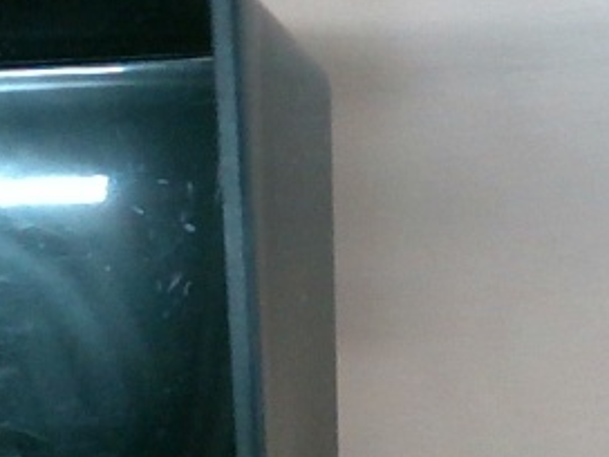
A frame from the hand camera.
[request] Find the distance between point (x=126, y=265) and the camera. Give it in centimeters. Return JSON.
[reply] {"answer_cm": 21.7}
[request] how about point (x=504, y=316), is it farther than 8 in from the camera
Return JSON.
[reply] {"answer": true}
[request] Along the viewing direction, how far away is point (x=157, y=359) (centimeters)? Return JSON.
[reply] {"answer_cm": 21.9}
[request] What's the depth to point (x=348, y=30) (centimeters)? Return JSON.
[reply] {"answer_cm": 32.9}
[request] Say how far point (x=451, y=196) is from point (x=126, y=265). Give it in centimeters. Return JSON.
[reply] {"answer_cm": 15.8}
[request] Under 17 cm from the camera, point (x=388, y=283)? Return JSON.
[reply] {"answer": false}
